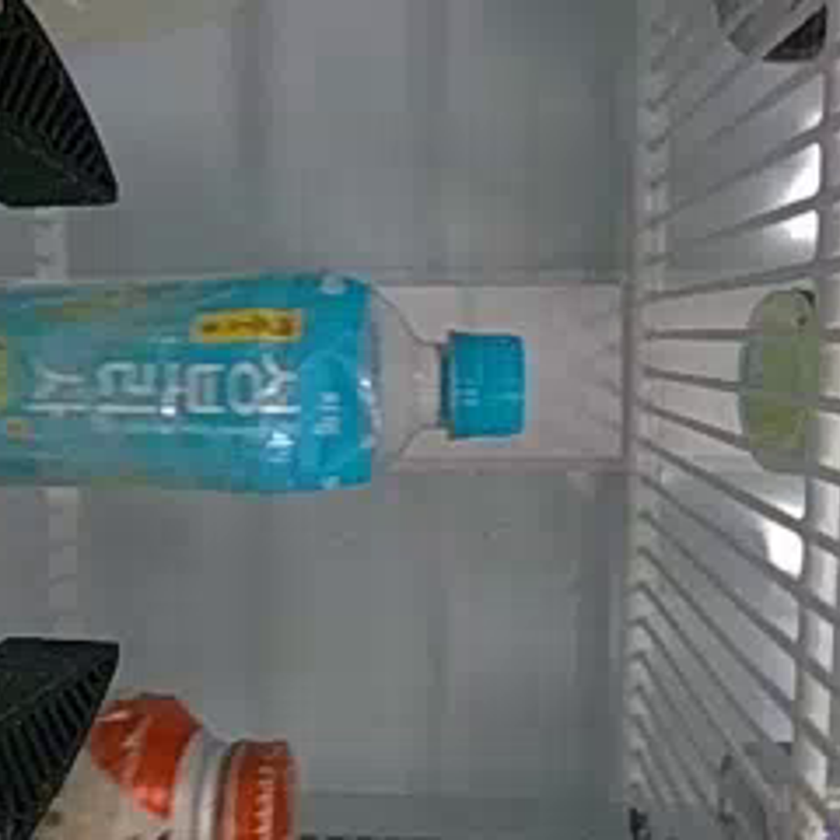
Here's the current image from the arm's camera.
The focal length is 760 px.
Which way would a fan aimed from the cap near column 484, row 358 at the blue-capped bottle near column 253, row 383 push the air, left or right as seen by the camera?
Left
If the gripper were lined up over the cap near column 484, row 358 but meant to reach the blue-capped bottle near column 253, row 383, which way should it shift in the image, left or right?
Left
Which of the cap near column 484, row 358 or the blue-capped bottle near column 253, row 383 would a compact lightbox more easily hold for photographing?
The cap
